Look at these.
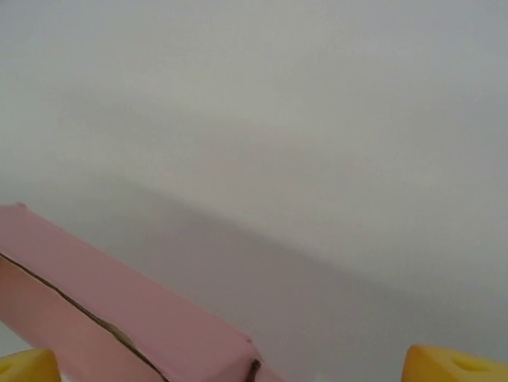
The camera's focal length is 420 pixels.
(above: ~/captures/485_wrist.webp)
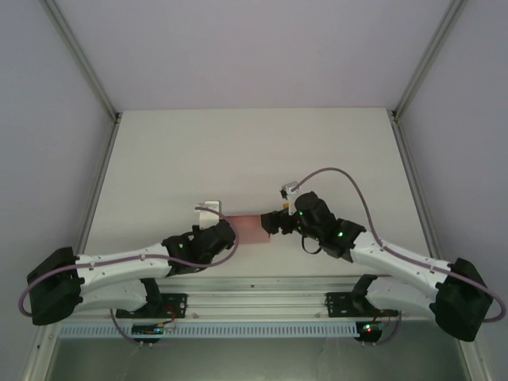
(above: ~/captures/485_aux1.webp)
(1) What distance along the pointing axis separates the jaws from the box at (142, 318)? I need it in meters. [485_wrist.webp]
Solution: About 0.027 m, forward only.
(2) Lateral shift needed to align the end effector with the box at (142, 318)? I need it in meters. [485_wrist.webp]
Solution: Best guess: 0.026 m to the left.
